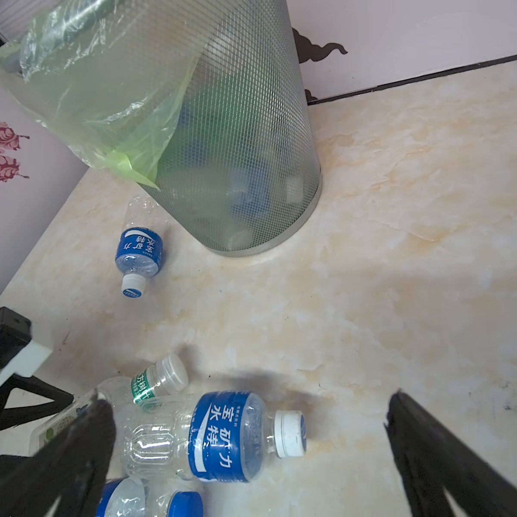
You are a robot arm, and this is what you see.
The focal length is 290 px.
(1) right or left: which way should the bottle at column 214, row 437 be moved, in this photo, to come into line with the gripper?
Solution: Right
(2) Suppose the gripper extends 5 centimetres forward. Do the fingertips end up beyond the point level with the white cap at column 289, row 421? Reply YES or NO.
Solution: NO
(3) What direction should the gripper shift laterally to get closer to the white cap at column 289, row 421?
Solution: Right
